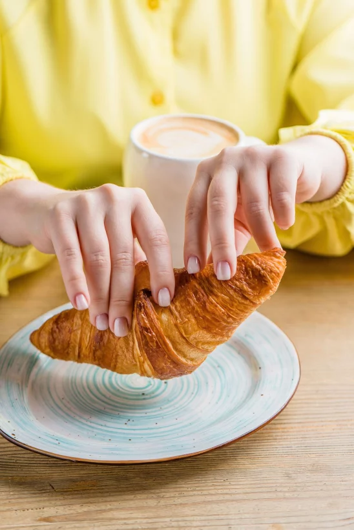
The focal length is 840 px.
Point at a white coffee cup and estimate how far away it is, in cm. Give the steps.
Location: (169, 174)
Endpoints: (173, 265), (182, 114)
Apparent size = sqrt((182 - 173)**2 + (265 - 114)**2) = 151 px
Actual size ~ 11.0 cm
Distance from the camera = focal length * actual size / apparent size = 840 * 11.0 / 151 = 61.2 cm
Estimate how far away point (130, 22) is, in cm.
70.0
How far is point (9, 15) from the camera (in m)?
0.672
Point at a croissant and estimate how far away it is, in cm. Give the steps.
Location: (170, 324)
Endpoints: (53, 357), (278, 284)
Apparent size = sqrt((278 - 53)**2 + (357 - 284)**2) = 237 px
Actual size ~ 14.5 cm
Distance from the camera = focal length * actual size / apparent size = 840 * 14.5 / 237 = 51.4 cm
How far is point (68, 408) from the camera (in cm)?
52.7
